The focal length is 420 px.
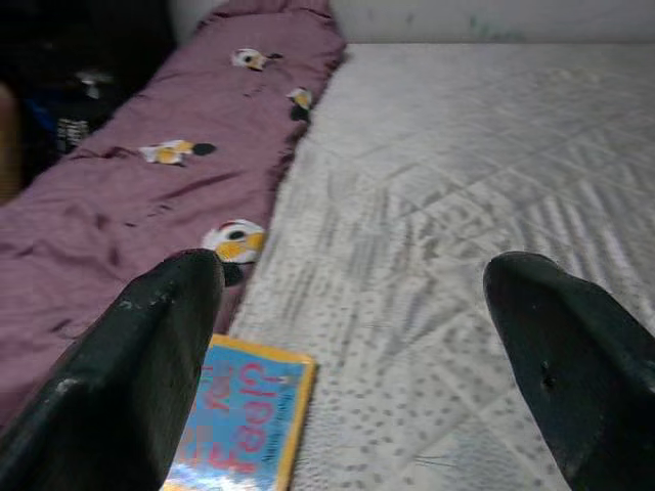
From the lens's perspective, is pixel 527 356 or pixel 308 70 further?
pixel 308 70

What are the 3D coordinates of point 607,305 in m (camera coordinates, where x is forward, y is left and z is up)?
(0.068, -0.046, -0.009)

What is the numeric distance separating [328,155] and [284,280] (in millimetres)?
330

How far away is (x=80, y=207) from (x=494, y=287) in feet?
2.342

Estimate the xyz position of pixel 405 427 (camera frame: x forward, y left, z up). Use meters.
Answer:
(0.396, -0.073, -0.172)

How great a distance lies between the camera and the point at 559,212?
0.621 meters

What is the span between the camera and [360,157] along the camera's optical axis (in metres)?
0.780

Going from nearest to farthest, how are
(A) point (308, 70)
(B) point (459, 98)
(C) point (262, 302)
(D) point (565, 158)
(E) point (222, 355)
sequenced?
(E) point (222, 355) < (C) point (262, 302) < (D) point (565, 158) < (B) point (459, 98) < (A) point (308, 70)

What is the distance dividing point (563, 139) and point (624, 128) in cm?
13.7

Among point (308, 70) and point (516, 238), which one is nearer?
point (516, 238)

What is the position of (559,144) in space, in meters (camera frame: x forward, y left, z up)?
(0.771, -0.430, 0.193)

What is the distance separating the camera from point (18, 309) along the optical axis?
19.46 inches

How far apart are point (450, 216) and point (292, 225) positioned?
0.243 metres

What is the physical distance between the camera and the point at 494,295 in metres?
0.099

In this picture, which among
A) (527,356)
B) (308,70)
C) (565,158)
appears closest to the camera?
(527,356)

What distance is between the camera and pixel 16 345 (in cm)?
43.2

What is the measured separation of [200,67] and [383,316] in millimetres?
913

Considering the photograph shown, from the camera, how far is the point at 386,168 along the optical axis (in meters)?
0.746

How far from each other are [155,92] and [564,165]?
36.48 inches

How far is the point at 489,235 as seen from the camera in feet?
1.934

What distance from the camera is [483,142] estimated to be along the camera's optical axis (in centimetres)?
79.0

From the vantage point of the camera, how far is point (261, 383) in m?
0.425

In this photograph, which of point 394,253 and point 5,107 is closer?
point 394,253
